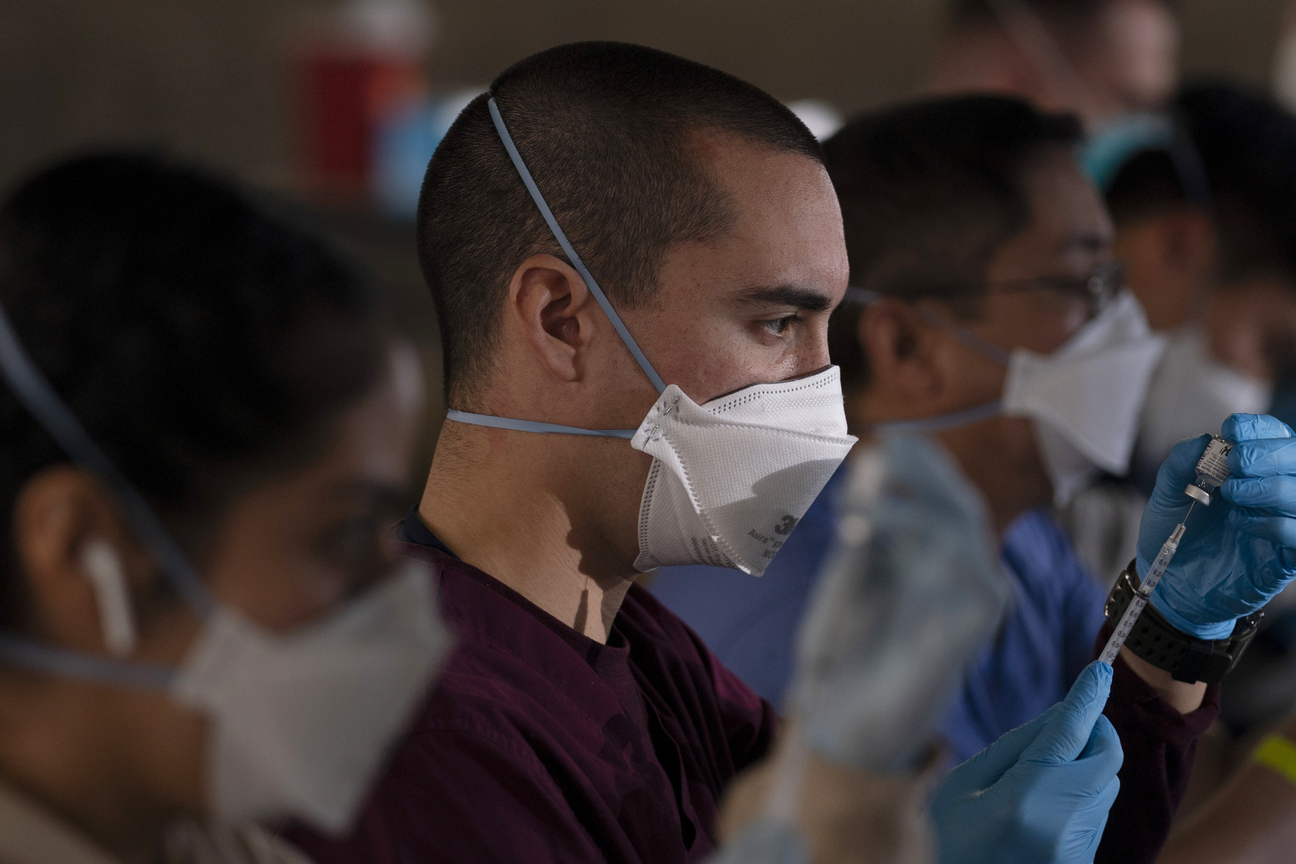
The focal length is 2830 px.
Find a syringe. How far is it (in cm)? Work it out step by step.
Pixel: (1165, 551)
Edges: (1104, 662), (1227, 441)
Span in the image = sqrt((1227 - 1104)^2 + (662 - 441)^2) = 253 px
Physical span: about 14.7 cm
Distance = focal length * physical span / span in the image = 2830 * 14.7 / 253 = 164.4 cm
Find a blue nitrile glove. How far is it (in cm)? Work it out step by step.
Pixel: (895, 607)
Edges: (858, 766), (931, 443)
Span in the image = sqrt((931 - 858)^2 + (766 - 443)^2) = 331 px
Physical span: about 13.5 cm
Distance = focal length * physical span / span in the image = 2830 * 13.5 / 331 = 115.4 cm
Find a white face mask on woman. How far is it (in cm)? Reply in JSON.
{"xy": [236, 664], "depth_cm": 117.9}
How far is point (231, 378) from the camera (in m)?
1.161
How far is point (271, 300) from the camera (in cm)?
117.1
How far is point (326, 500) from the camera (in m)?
1.190
